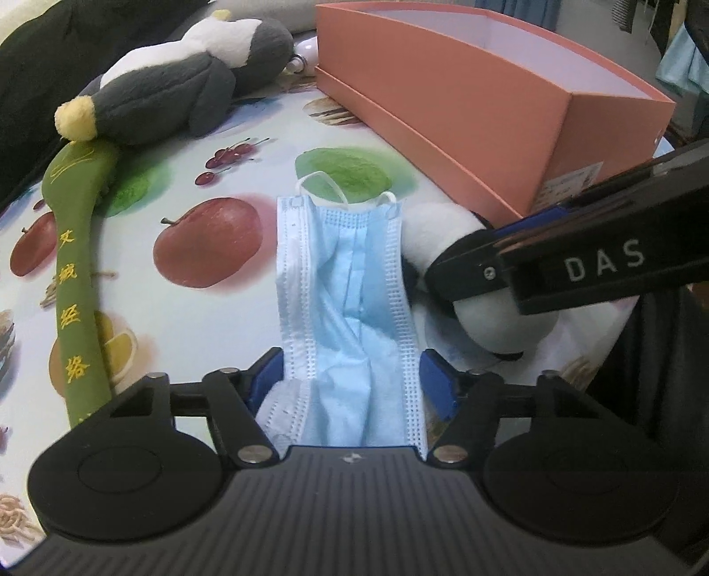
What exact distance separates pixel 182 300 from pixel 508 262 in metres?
0.187

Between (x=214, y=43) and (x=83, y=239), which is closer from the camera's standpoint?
(x=83, y=239)

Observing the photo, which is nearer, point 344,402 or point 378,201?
point 344,402

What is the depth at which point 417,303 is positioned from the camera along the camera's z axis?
0.623 feet

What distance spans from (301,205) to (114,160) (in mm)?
241

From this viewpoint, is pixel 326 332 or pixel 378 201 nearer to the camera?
pixel 326 332

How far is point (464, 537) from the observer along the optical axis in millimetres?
37

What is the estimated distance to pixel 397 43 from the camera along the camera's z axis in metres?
0.221

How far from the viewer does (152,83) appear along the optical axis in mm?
234

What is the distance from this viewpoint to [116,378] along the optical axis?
155 mm

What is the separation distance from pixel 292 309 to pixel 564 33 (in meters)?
2.567

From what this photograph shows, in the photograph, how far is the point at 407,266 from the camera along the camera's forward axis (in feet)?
0.597

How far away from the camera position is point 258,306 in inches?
7.50

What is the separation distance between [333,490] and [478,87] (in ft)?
0.715

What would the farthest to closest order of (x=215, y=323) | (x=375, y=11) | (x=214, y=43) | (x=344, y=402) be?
1. (x=375, y=11)
2. (x=214, y=43)
3. (x=215, y=323)
4. (x=344, y=402)

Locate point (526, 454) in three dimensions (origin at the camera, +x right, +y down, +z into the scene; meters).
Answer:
(0.035, 0.036, 0.054)

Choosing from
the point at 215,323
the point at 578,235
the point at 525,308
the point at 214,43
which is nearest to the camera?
the point at 578,235

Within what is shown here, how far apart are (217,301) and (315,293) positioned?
77 millimetres

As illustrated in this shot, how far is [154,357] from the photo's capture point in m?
0.167

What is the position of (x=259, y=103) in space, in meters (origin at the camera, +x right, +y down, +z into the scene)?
(-0.118, -0.219, 0.361)

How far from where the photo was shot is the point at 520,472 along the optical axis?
49 mm

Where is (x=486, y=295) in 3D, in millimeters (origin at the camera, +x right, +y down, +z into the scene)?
(60, 8, 142)

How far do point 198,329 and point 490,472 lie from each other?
0.175m
